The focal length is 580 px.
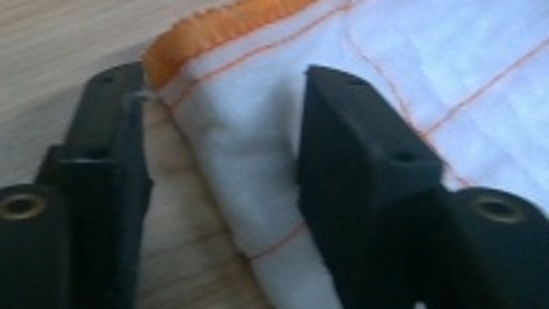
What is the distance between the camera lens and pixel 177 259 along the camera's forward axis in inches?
4.15

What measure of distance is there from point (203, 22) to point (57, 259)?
0.053 metres

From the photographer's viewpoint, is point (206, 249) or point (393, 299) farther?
point (206, 249)

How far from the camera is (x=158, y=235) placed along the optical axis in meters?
0.106

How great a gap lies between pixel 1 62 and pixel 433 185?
0.082m

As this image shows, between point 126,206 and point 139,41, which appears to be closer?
point 126,206

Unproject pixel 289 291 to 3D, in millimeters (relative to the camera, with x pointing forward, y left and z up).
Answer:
(96, -2, -21)

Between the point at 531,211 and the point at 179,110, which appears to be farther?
the point at 179,110

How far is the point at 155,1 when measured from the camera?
125 millimetres

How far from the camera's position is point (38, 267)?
0.191ft

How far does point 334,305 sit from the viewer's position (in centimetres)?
9.3

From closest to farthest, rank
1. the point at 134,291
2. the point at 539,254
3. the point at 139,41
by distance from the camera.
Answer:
the point at 539,254
the point at 134,291
the point at 139,41

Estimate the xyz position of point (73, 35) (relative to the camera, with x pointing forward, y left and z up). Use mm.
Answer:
(114, 42, 25)

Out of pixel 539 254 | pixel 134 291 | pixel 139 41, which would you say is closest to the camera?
pixel 539 254

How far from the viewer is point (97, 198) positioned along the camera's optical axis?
7.1cm

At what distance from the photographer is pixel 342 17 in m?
0.121

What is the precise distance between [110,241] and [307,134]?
36mm

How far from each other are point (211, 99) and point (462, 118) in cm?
5.0

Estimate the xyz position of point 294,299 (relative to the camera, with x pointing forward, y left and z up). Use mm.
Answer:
(95, -3, -23)

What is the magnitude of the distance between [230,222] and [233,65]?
27mm

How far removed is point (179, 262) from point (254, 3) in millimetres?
49

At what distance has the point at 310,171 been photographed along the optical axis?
0.093m

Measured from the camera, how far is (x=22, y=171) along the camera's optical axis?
10.1 cm
